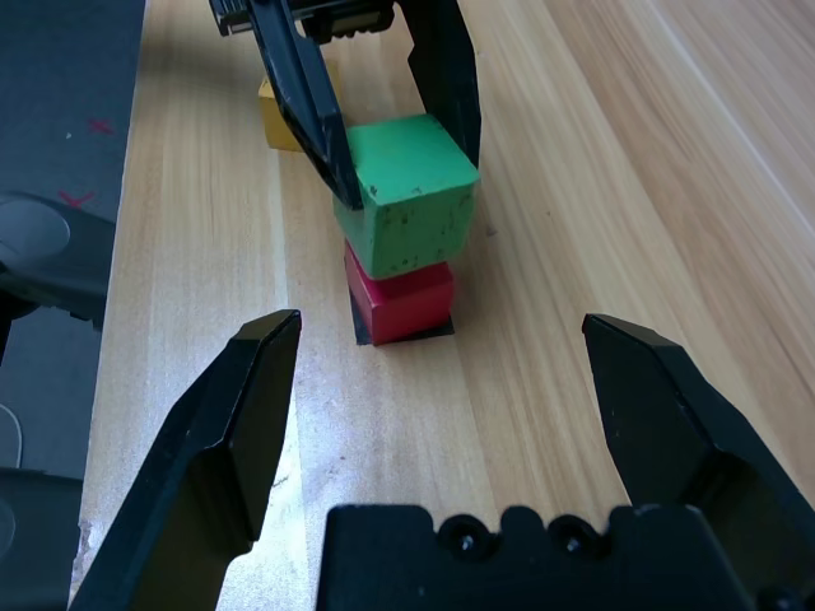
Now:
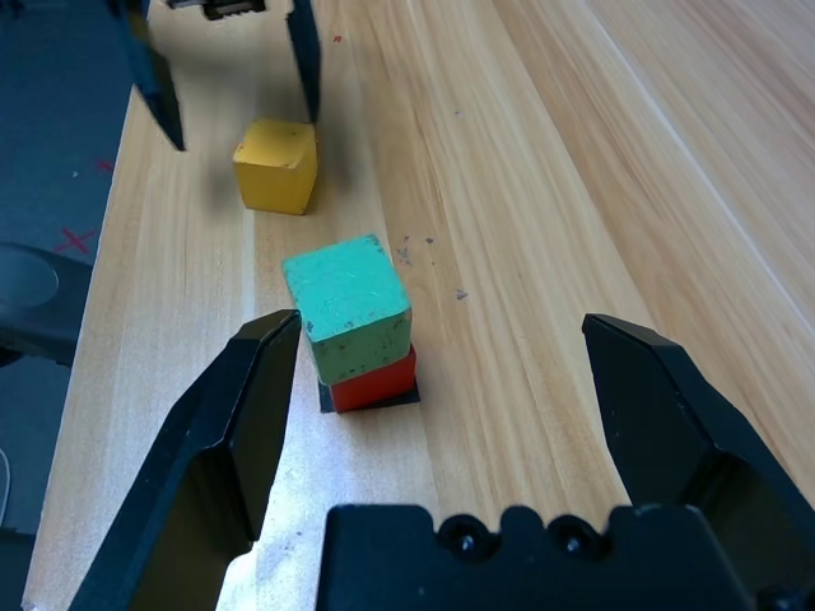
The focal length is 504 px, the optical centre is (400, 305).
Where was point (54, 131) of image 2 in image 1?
[42, 89]
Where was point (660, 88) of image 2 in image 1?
[684, 27]
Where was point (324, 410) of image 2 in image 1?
[360, 343]
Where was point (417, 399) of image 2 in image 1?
[451, 331]
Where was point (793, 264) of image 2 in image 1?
out of view
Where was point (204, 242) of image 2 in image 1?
[229, 181]
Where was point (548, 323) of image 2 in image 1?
[577, 259]
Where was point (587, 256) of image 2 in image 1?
[614, 194]
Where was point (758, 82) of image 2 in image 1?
[785, 19]
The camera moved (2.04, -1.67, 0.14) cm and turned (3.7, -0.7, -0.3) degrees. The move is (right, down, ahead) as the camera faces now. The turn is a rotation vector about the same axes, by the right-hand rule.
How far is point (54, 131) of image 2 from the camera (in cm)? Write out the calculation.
In image 1: (42, 89)
Lens distortion: small
Without the rotation = (42, 89) rotated by (-3.7, 0.7, 0.3) degrees = (61, 126)
Disparity in x = 61 - 54 = 7 px, too small to triangulate
Depth ~ 146.1 cm
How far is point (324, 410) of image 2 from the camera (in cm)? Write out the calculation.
In image 1: (360, 343)
Lens distortion: small
Without the rotation = (360, 343) rotated by (-3.7, 0.7, 0.3) degrees = (366, 376)
Disparity in x = 366 - 324 = 42 px
Pixels from centre = 366 - 400 = -34 px
Depth = (focal length * move right - pixels from centre * move ahead) / disparity = (504 * 2.04 - (-34) * 0.14) / 42 = (1028.16 - (-4.76)) / 42 = 1032.92 / 42 = 24.6 cm
